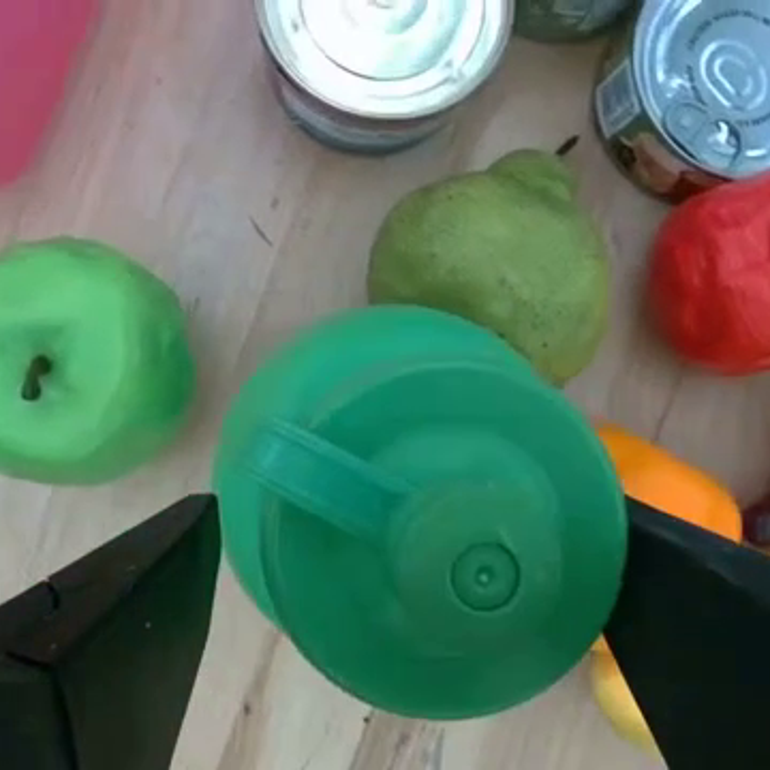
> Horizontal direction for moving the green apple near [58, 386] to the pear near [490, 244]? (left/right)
right
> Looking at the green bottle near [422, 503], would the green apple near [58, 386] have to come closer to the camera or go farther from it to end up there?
closer
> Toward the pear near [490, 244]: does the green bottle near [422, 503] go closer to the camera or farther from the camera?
farther
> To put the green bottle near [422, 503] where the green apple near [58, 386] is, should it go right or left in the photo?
left
